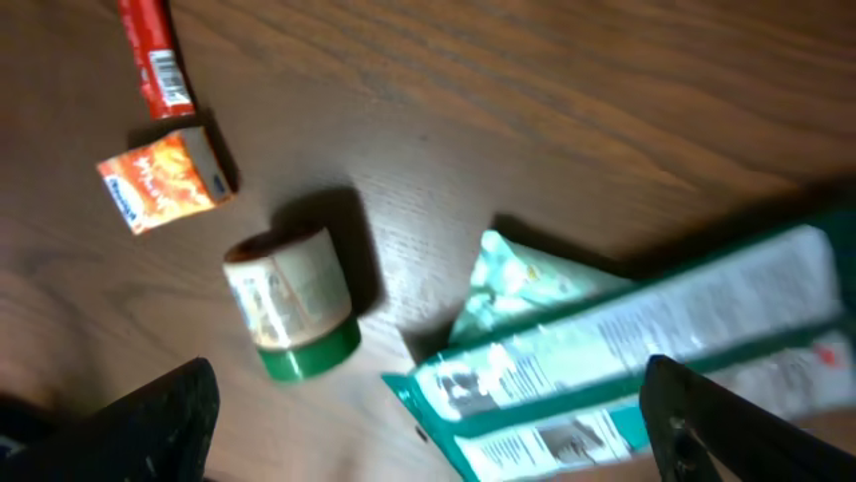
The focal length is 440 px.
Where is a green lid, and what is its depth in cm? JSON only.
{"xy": [312, 355], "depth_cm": 26.0}
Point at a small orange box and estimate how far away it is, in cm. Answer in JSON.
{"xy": [165, 181], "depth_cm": 27.5}
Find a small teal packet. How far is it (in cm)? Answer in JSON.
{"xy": [527, 289], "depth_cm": 26.0}
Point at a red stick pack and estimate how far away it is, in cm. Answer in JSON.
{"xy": [153, 56], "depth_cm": 27.1}
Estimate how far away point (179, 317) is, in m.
0.351
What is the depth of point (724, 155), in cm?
23.9
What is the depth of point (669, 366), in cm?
8.4
